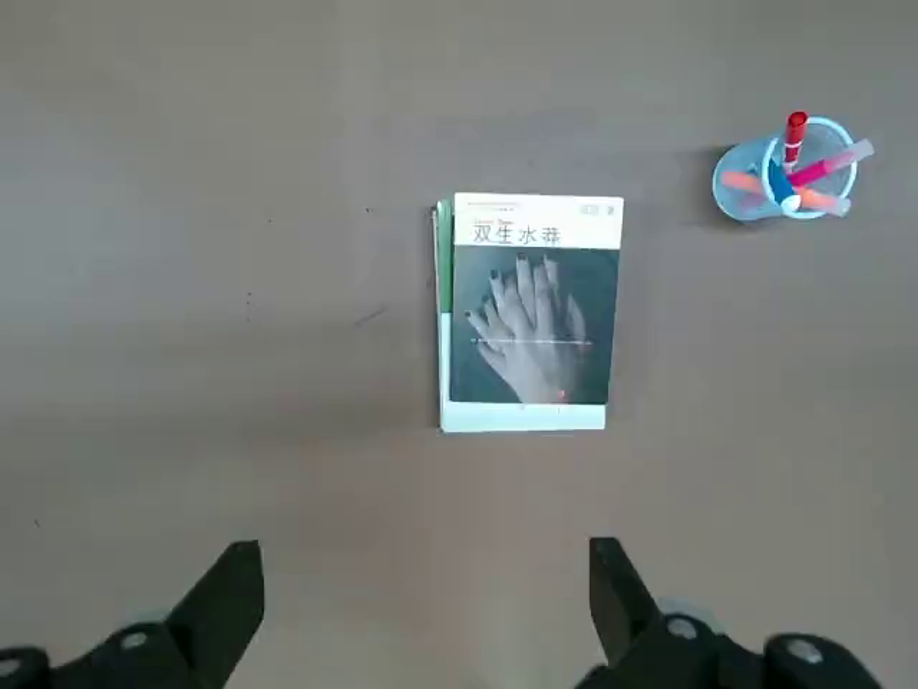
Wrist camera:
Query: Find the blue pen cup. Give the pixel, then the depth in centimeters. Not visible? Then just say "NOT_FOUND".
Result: x=785, y=175, 53.2 centimetres
